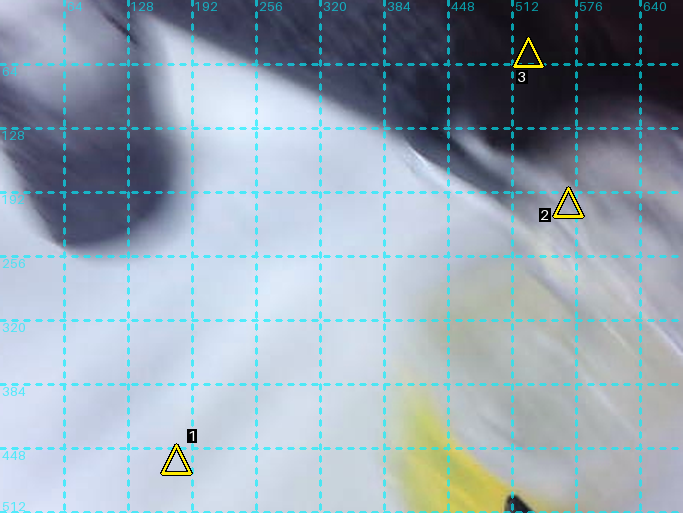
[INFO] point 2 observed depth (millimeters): 340
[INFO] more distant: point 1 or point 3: point 3
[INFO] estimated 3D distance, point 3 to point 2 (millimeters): 87
